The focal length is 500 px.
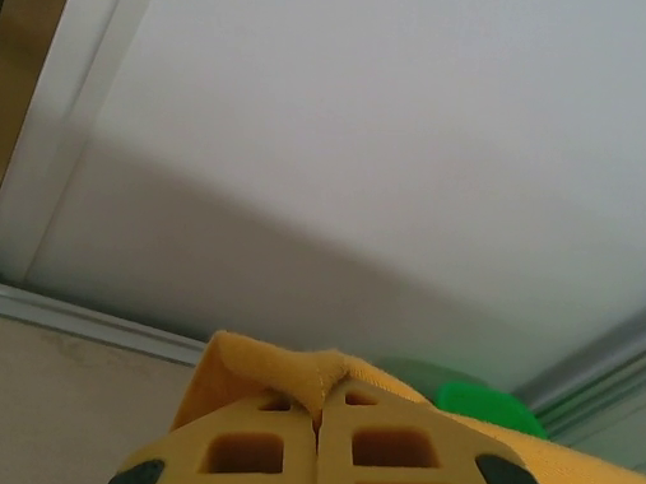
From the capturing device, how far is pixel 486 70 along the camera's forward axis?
0.534 meters

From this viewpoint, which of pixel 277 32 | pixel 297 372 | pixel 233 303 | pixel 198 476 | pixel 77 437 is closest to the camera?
pixel 198 476

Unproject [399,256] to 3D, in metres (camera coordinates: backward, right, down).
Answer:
(-0.714, 0.109, 0.020)

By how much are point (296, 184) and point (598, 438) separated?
0.716 meters

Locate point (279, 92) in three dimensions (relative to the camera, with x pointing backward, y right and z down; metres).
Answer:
(-0.524, -0.046, -0.160)

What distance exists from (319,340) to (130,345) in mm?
308

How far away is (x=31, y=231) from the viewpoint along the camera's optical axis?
61.3 centimetres

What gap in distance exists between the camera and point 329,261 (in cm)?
70.5

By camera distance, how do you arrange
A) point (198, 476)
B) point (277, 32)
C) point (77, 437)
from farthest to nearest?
1. point (77, 437)
2. point (277, 32)
3. point (198, 476)

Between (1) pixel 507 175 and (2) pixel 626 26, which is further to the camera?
(1) pixel 507 175

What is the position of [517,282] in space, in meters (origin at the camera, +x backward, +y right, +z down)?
(-0.782, 0.303, 0.062)

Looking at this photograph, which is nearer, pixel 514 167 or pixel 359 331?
pixel 514 167

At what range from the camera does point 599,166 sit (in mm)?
644

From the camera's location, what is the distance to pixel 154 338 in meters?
0.669

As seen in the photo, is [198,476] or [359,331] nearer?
[198,476]

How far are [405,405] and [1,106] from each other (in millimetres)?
566

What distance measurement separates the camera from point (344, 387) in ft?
0.281

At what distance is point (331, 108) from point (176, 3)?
0.626ft

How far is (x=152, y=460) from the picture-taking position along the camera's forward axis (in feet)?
0.214

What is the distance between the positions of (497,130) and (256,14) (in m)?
0.310

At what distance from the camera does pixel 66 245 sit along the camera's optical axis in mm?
637

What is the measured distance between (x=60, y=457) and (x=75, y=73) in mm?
391

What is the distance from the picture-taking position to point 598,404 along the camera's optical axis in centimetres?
90.4
